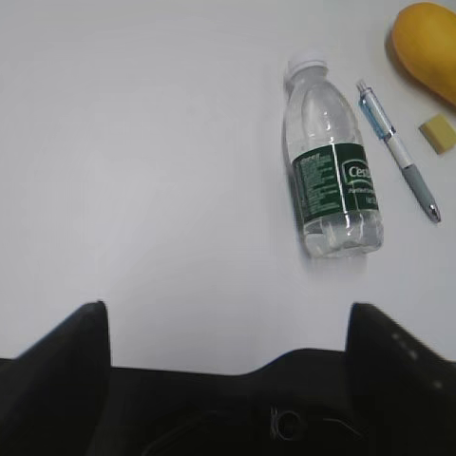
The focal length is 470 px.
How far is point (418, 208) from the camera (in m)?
0.416
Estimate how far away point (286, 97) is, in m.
0.428
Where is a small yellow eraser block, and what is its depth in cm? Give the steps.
Position in the image: (437, 130)
Edge pixels: (429, 120), (451, 148)
Span in pixels = sqrt((451 - 429)**2 + (148 - 120)**2) = 36 px
Real span ~ 3.2 cm
Distance from the camera = focal length * real span / span in pixels = 470 * 3.2 / 36 = 41.8 cm
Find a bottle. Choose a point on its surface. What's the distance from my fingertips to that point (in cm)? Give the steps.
Where the fingertips would meet: at (225, 334), depth ~ 12.0 cm
Bottle: at (335, 199), depth ~ 34.7 cm
Forward = object depth - fingertip depth = 34.7 - 12.0 = 22.7 cm
Right of the fingertips ~ 8.6 cm
Down from the fingertips ~ -4.1 cm
Straight-line distance = sqrt(forward**2 + right**2 + down**2) = sqrt(22.7**2 + 8.6**2 + (-4.1)**2) = 24.6 cm
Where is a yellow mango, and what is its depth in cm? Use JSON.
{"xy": [439, 47], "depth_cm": 41.4}
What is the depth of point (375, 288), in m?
0.387
